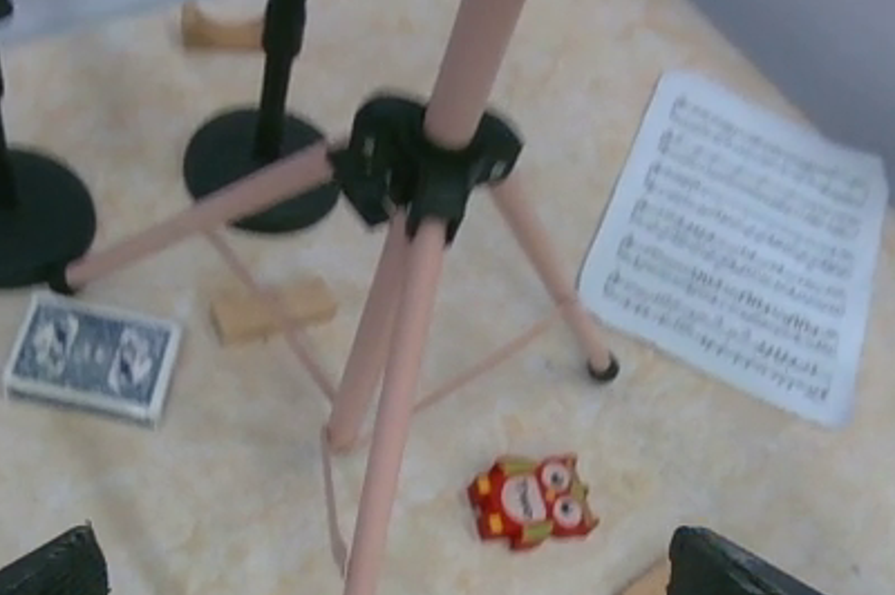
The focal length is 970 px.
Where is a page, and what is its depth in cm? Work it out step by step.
Position in the image: (730, 260)
Edge pixels: (617, 186), (868, 300)
Apparent size = sqrt((868 - 617)^2 + (300 - 186)^2) = 276 px
Actual size ≈ 21.1 cm
Depth = focal length * actual size / apparent size = 970 * 21.1 / 276 = 74.2 cm
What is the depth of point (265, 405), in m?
0.590
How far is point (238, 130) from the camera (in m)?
0.668
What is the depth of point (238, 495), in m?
0.558
